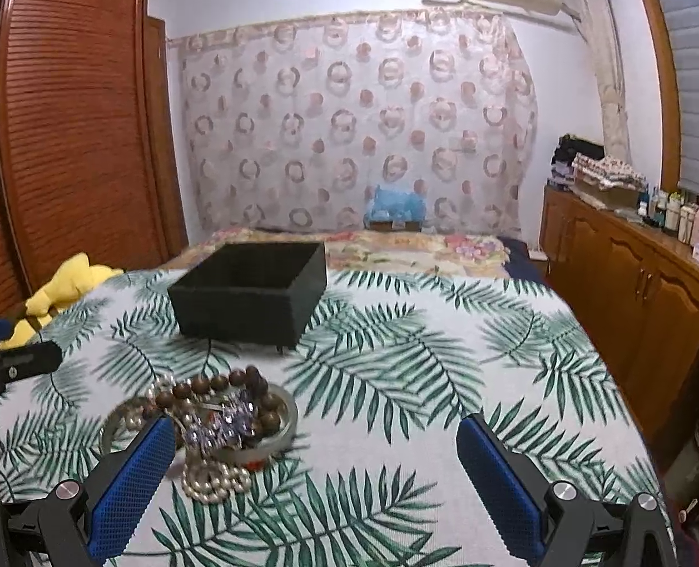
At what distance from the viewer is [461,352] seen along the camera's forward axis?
288 mm

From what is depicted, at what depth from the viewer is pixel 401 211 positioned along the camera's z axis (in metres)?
2.092

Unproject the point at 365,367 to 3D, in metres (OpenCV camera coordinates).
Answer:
(0.013, 0.069, 0.277)

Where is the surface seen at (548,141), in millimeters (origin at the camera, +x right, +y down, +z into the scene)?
(1301, -951, 1825)

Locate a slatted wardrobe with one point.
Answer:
(40,142)

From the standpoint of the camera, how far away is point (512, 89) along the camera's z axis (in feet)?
5.652

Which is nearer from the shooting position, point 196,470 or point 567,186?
point 196,470

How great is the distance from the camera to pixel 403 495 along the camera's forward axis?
0.550 ft

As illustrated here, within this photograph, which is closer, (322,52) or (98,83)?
(98,83)

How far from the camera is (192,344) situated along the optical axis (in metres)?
0.311

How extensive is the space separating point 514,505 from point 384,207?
214.0 centimetres

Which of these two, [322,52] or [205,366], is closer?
[205,366]

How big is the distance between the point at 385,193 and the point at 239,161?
995mm

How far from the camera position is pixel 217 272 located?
387 millimetres

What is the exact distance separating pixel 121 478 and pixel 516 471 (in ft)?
0.347

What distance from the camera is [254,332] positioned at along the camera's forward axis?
0.993 ft

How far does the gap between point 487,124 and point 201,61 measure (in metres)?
1.930

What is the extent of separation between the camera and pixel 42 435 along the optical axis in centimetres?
18.3
